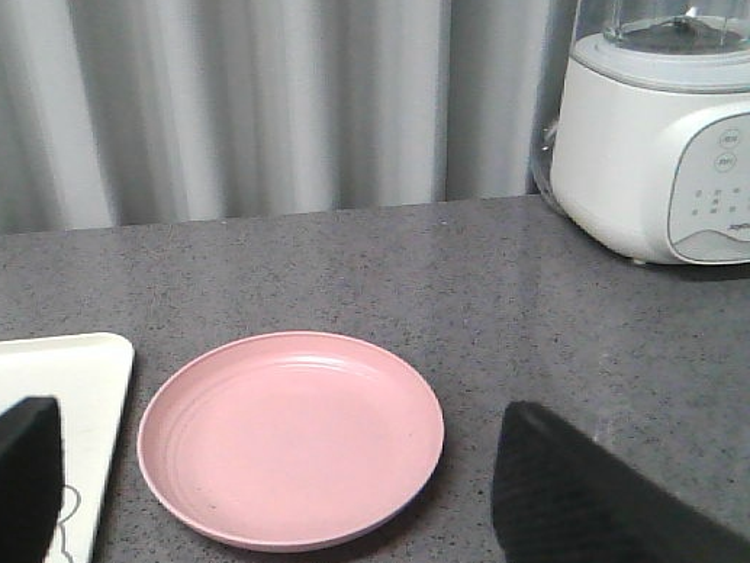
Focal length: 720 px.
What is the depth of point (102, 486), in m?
0.443
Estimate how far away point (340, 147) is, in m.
0.794
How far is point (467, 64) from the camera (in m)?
0.775
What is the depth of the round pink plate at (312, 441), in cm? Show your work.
Actual size: about 19.0 cm
Edge pixels: (138, 441), (441, 441)
Apparent size = 441 - 138 = 303 px
Distance from the camera = focal length * actual size / apparent size = 720 * 19.0 / 303 = 45.1 cm
